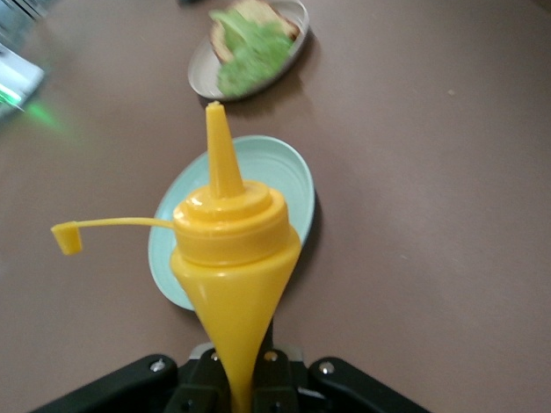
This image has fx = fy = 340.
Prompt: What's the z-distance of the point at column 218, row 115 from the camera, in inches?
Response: 4.0 inches.

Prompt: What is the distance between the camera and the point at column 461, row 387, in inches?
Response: 8.6 inches.

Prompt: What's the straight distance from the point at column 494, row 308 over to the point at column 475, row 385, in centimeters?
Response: 5.2 centimeters.

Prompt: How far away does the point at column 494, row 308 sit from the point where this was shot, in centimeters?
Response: 23.0 centimeters.

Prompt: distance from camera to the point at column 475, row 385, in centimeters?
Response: 21.6 centimeters.

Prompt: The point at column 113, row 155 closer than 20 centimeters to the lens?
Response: No.

